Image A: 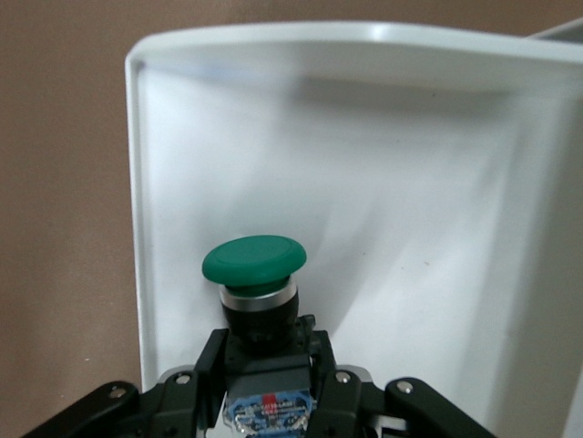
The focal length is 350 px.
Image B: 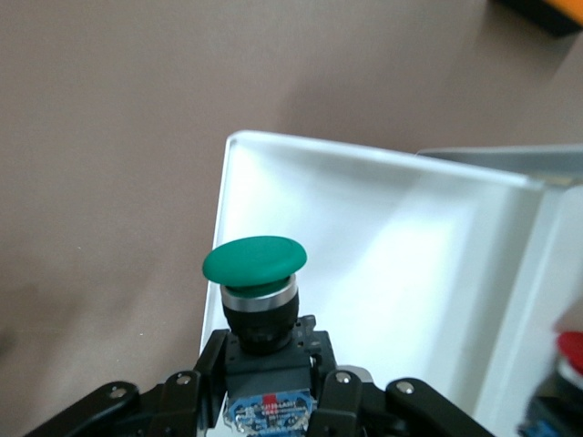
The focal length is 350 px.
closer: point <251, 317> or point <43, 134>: Point <251, 317>.
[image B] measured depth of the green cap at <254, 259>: 13.3 cm.
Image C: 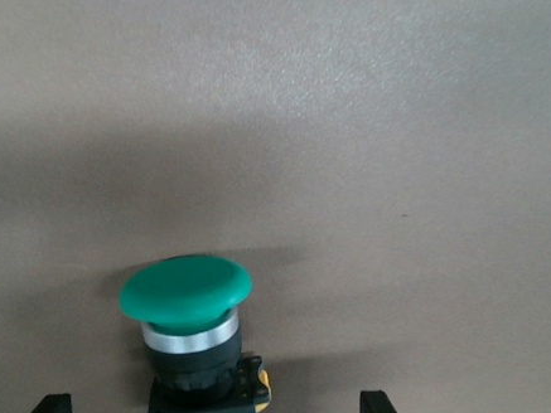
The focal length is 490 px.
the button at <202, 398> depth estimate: 14.5 cm.
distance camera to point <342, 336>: 17.3 cm.
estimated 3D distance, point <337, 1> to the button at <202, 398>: 12.8 cm.
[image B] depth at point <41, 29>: 26.5 cm.
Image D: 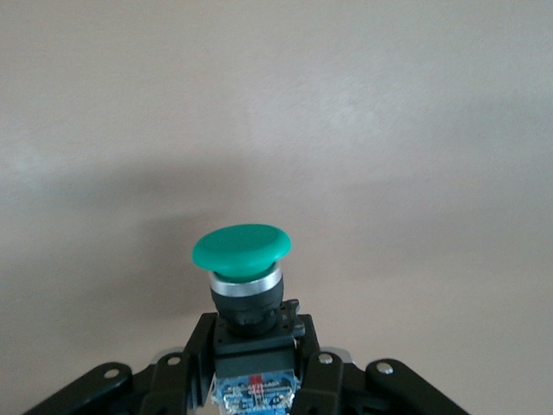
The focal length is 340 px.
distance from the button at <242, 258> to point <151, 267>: 17.5 cm.
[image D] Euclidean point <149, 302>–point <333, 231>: 16.4 cm.
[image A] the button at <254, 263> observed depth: 12.6 cm.
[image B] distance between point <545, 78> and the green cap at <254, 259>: 32.3 cm.
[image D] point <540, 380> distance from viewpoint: 32.3 cm.
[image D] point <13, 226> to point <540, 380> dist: 49.0 cm.
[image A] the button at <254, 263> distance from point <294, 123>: 6.6 cm.
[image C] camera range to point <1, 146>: 14.5 cm.
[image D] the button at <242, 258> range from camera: 12.5 cm.
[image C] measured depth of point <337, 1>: 15.2 cm.
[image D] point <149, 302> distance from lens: 27.8 cm.
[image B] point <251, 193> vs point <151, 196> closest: Point <251, 193>.
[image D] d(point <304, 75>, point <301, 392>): 22.2 cm.
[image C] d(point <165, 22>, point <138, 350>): 10.7 cm.
